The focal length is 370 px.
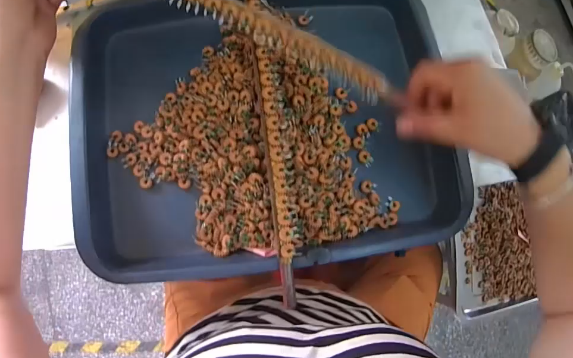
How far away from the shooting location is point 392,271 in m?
0.635

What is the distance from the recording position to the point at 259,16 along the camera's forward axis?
0.253 meters

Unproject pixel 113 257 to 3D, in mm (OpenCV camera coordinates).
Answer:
(-161, 74, 309)

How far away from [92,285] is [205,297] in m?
0.827

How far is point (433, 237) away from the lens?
1.087 feet

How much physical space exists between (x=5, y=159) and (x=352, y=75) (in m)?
0.267

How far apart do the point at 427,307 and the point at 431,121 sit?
446 millimetres

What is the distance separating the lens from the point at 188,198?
1.131 feet

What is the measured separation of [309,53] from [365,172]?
14.9 cm

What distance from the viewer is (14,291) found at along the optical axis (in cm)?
21.1

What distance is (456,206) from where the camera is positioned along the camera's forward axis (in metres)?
0.339

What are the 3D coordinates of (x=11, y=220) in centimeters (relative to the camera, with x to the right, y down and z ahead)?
(-20.9, 3.1, 21.9)

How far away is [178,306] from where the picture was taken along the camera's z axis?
51.1cm

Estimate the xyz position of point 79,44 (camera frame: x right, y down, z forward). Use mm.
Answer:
(-211, -144, 316)

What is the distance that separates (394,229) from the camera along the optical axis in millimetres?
351

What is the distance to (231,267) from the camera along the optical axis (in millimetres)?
312
